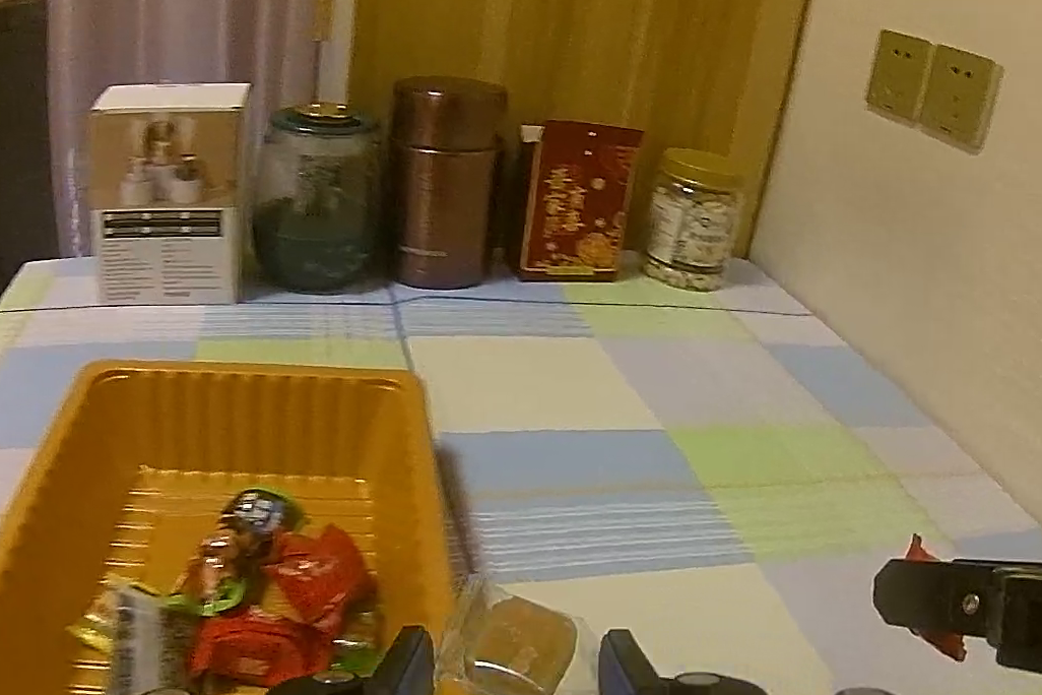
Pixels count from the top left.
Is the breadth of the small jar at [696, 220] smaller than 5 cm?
No

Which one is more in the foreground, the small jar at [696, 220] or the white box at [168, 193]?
The white box sits closer.

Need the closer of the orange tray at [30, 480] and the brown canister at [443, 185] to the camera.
It's the orange tray.

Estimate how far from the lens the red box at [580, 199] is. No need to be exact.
That's 71 cm.

